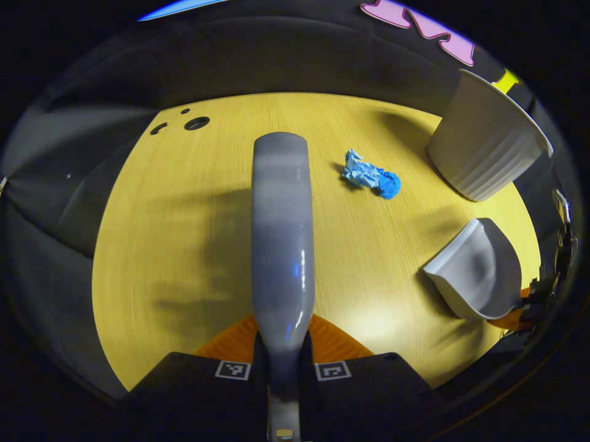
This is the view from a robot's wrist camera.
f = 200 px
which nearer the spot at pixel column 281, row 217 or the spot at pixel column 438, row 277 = The spot at pixel column 281, row 217
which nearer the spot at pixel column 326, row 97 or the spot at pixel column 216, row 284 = The spot at pixel column 216, row 284
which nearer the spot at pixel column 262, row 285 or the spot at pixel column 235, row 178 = The spot at pixel column 262, row 285
